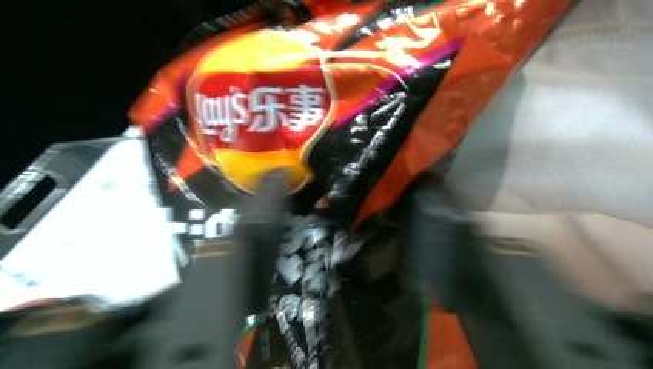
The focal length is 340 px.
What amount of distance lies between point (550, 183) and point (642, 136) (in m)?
0.034

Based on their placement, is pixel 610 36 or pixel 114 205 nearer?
pixel 610 36

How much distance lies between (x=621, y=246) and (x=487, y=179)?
5.5 cm

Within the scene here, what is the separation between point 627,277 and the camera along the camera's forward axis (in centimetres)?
12.8

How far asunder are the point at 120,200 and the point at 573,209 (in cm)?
47.5

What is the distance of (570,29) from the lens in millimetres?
100

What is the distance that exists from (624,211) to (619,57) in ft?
0.199

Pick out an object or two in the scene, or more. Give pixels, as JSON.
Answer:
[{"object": "pack", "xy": [308, 177]}]

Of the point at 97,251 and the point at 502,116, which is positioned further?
the point at 97,251

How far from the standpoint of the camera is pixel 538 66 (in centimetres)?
12.1

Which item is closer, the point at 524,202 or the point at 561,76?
the point at 561,76

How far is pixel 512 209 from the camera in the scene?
0.161 metres

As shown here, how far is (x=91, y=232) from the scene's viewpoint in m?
0.415

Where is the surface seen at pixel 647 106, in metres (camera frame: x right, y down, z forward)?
(0.101, -0.024, 0.105)

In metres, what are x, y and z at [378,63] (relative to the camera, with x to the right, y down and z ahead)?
(0.012, -0.028, 0.076)

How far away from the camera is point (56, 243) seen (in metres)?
0.437

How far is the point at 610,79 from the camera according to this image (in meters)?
0.107

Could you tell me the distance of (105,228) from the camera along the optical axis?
0.407 metres
